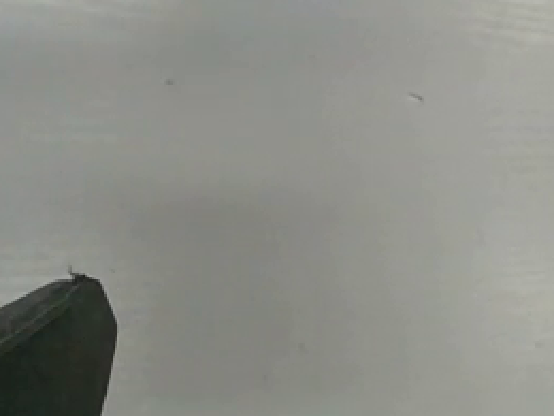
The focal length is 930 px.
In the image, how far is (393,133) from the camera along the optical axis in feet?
1.125

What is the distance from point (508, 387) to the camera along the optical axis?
0.379 m

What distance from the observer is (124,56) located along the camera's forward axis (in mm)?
310

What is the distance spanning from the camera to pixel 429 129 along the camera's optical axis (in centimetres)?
34.7

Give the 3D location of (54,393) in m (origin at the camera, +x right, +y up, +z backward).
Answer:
(-0.030, -0.025, -0.130)

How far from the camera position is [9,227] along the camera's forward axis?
310 millimetres

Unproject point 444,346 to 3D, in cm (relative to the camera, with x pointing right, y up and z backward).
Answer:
(6.8, -5.5, -36.6)

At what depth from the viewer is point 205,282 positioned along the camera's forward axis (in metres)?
0.333

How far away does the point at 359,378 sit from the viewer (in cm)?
35.7

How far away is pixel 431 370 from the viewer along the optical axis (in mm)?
366

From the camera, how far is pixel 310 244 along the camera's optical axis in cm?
34.1
